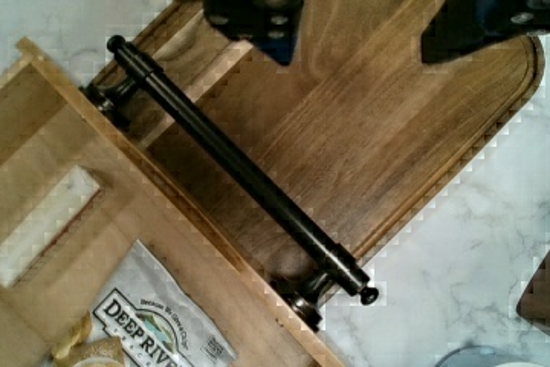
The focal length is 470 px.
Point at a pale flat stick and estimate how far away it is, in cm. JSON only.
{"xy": [42, 225], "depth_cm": 39.4}
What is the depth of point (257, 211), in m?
0.44
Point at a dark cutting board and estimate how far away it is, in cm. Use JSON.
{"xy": [393, 130], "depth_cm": 44.5}
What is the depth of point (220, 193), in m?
0.44
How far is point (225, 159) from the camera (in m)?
0.38
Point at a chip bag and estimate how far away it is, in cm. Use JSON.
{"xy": [156, 324], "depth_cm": 38.6}
